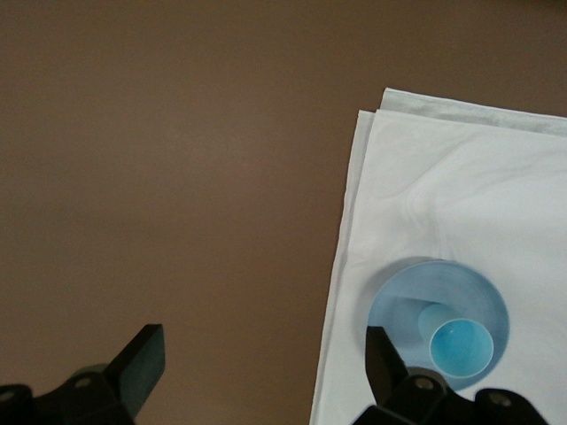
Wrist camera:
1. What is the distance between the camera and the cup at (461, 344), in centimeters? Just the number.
45.3
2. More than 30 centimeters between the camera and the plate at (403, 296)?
Yes
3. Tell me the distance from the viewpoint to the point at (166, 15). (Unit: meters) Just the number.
0.498
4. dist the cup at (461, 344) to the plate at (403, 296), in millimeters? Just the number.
95
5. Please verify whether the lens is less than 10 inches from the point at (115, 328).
No
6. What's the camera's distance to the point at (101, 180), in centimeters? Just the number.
53.0
